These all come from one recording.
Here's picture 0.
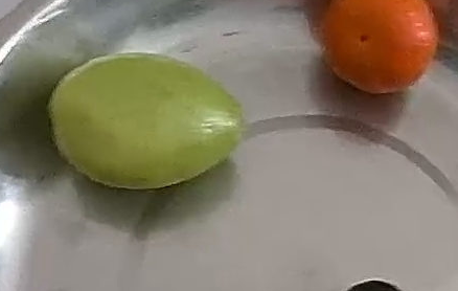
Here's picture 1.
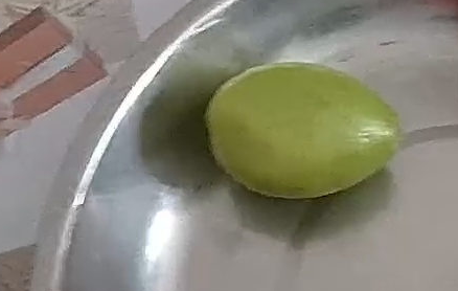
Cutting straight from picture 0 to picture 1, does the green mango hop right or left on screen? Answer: right
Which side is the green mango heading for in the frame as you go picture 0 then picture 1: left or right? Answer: right
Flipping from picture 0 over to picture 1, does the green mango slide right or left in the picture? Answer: right
